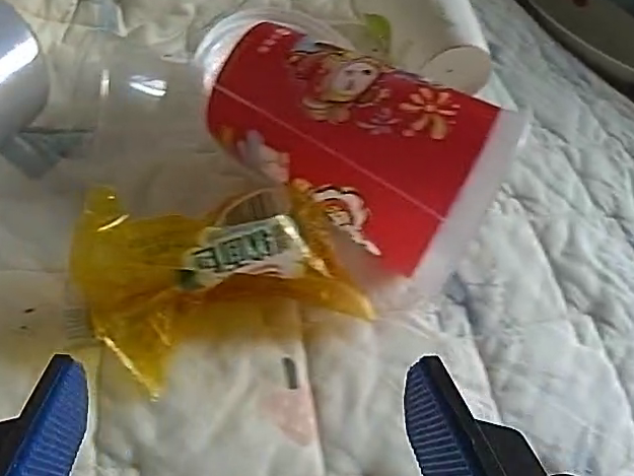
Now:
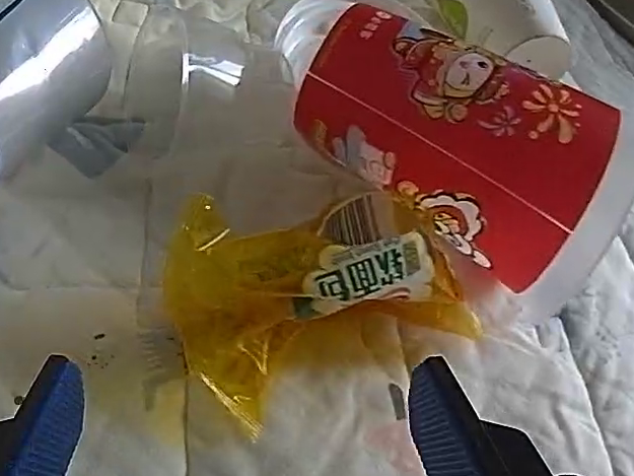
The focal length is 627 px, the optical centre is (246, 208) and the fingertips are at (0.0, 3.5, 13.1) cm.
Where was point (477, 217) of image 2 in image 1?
[362, 208]
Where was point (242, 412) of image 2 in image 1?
[144, 374]
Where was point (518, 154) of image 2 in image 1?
[394, 151]
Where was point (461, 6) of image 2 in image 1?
[385, 21]
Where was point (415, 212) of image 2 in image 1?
[309, 206]
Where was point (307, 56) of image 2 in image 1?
[216, 70]
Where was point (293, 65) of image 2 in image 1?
[209, 79]
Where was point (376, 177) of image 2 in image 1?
[275, 175]
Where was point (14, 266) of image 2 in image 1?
out of view
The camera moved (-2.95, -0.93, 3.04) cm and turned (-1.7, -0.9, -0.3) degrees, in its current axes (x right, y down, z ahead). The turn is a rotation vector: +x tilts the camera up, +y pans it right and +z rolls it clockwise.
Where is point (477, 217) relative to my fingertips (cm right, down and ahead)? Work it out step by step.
Match in image 1: (362, 208)
Lens distortion: too large to triangulate
Estimated depth ≈ 19.2 cm
Right of the camera ≈ 7.4 cm
Down from the camera ≈ 0.3 cm
From the fingertips = (right, down, depth) - fingertips = (7.4, 0.3, 19.2) - (0.0, 3.5, 13.1) = (7.4, -3.2, 6.1) cm
Would the fingertips close on that exact spot? no
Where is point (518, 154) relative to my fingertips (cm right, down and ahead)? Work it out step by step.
Match in image 1: (394, 151)
Lens distortion: too large to triangulate
Estimated depth ≈ 18.1 cm
Right of the camera ≈ 8.5 cm
Down from the camera ≈ -1.7 cm
From the fingertips = (right, down, depth) - fingertips = (8.5, -1.7, 18.1) - (0.0, 3.5, 13.1) = (8.5, -5.2, 5.0) cm
Would the fingertips close on that exact spot? no
